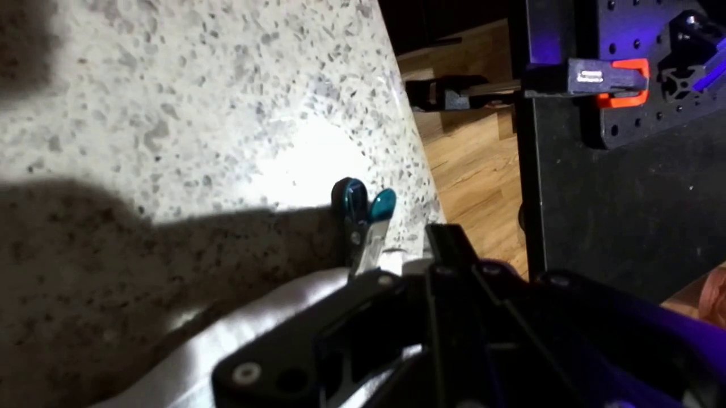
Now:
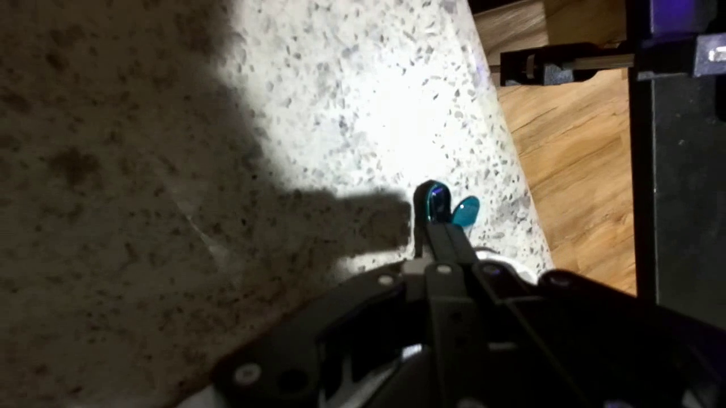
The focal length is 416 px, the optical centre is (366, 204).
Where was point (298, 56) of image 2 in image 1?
[215, 35]
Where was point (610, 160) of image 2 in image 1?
[493, 210]
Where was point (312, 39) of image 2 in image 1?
[230, 20]
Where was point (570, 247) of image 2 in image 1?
hidden
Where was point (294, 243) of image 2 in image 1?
[201, 237]
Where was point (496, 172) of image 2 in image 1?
[409, 174]
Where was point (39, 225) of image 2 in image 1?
out of view
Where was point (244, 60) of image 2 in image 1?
[154, 30]
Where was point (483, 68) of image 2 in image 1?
[396, 74]
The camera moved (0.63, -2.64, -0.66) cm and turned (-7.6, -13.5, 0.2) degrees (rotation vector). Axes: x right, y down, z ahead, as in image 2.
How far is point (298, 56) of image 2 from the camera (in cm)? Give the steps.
Match in image 1: (215, 35)
Lens distortion: small
Without the rotation = (215, 35) rotated by (7.6, 13.5, -0.2) degrees = (312, -21)
Disparity in y = -21 − 56 = -77 px
Pixels from centre = -21 − 204 = -225 px
Depth = (focal length × move down − pixels from centre × move ahead) / disparity = (416 × (-2.64) − (-225) × (-0.66)) / (-77) = (-1098.24 − 148.5) / (-77) = -1246.74 / (-77) = 16.2 cm
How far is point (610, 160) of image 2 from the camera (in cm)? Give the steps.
Match in image 1: (493, 210)
Lens distortion: small
Without the rotation = (493, 210) rotated by (7.6, 13.5, -0.2) degrees = (612, 151)
Disparity in y = 151 − 160 = -9 px, too small to triangulate
Depth ≈ 134.2 cm
